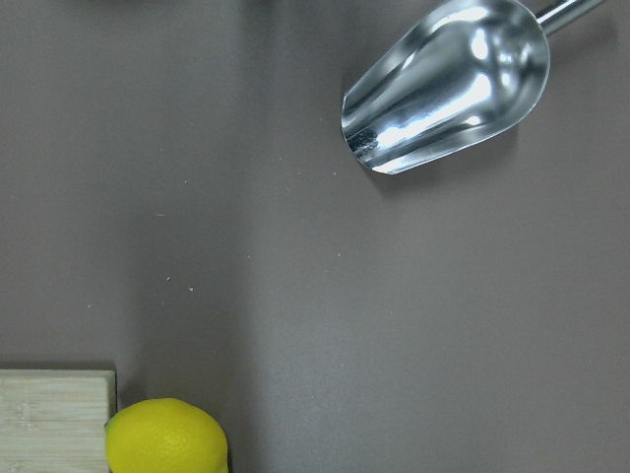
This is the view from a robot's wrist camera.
**Question:** How far is point (152, 106) located from the metal scoop at (443, 83)? Use centimetres. Roughly is fine. Say it as you would aloud.
**Answer:** Twenty-two centimetres

**Question:** How far is point (307, 219) located from point (519, 323)? Use centimetres. Roughly is fine. Say it as you would aloud.
**Answer:** Nineteen centimetres

**Question:** How far is point (604, 254) located from point (224, 373)? Use centimetres. Roughly is fine. Say it as you would aloud.
**Answer:** Thirty-one centimetres

**Question:** How far is point (615, 80) located from point (295, 220)? Use centimetres. Roughly is fine. Say it as you would aloud.
**Answer:** Twenty-seven centimetres

**Question:** Say whether the metal scoop at (443, 83) is located less than 40 centimetres from the camera that shot this. Return a boolean.
**Answer:** True

**Question:** Distance from camera to point (307, 219): does it exceed 60 centimetres? Return a boolean.
**Answer:** False

**Question:** What's the z-distance of point (519, 323) from the camera? Use centimetres. Roughly is fine. Say it as you would aloud.
**Answer:** Thirty-six centimetres

